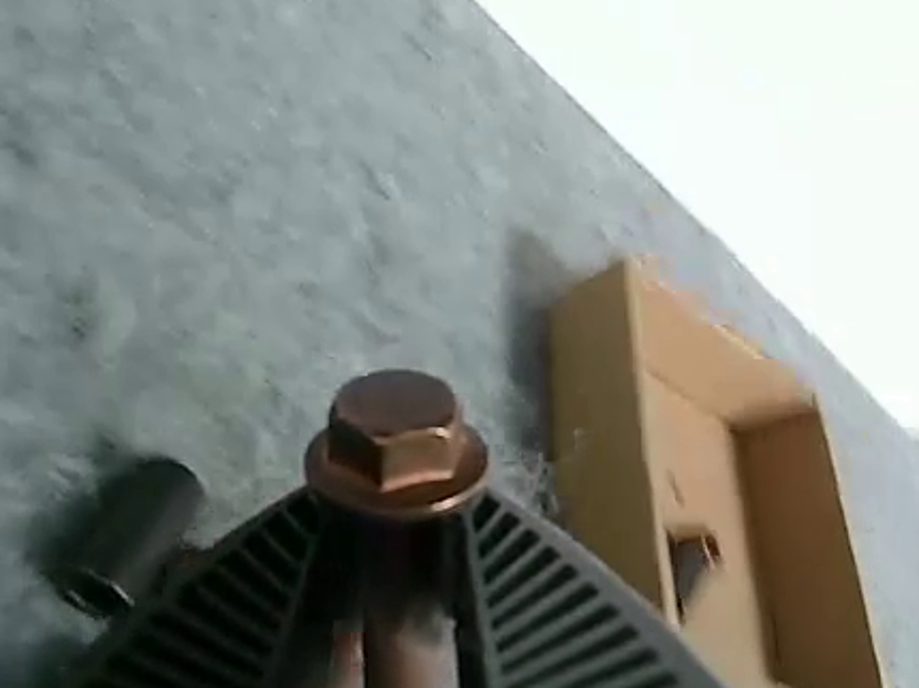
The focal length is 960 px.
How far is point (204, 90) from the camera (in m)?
0.297
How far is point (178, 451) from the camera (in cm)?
23.3
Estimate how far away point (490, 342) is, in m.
0.354
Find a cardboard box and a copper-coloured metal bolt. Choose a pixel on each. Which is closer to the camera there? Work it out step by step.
Cardboard box: at (693, 460), depth ≈ 42.5 cm
Copper-coloured metal bolt: at (398, 456), depth ≈ 10.7 cm
Depths: 10.7 < 42.5
Closer: copper-coloured metal bolt
